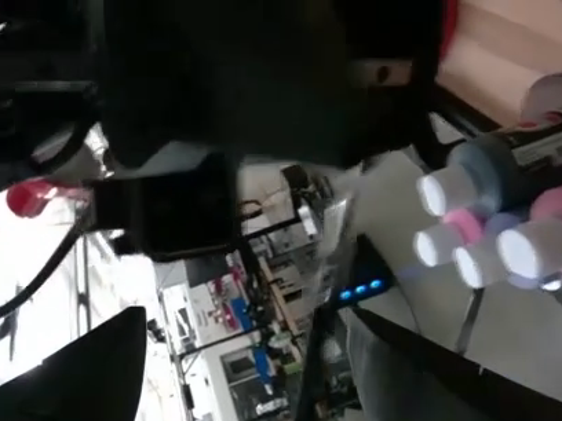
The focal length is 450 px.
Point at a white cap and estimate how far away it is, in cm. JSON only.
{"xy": [539, 246], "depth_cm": 20.9}
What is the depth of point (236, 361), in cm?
444.7
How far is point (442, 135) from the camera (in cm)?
51.1
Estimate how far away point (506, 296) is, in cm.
209.2
